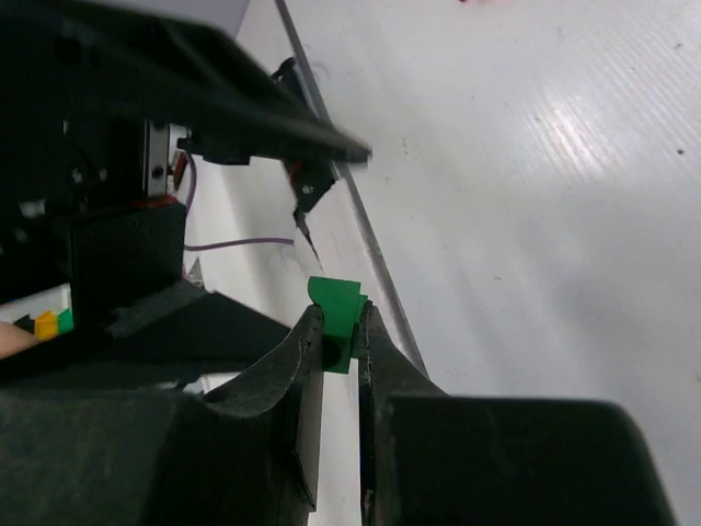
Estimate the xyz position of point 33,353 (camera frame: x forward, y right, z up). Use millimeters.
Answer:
(151, -116, -33)

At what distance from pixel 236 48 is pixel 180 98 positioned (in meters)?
0.046

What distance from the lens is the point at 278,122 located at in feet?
0.408

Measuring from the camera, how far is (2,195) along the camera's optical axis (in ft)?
0.418

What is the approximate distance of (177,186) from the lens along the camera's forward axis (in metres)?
1.018

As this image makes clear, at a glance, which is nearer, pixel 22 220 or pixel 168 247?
pixel 22 220

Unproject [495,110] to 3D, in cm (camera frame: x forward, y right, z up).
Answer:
(33.2, 10.6, 11.7)

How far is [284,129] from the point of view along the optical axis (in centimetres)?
12.2

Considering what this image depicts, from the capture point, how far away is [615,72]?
0.263 meters

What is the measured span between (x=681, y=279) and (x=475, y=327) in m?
0.147

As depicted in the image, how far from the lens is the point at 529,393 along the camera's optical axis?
1.022 feet

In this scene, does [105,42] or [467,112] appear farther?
[467,112]

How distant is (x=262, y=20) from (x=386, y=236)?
17.19 inches

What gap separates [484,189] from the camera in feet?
1.121

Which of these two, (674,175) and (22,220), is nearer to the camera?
(22,220)

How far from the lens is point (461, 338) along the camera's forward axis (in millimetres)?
361

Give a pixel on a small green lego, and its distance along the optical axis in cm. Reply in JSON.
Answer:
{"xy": [334, 297], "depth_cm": 15.3}

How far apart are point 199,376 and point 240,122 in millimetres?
95
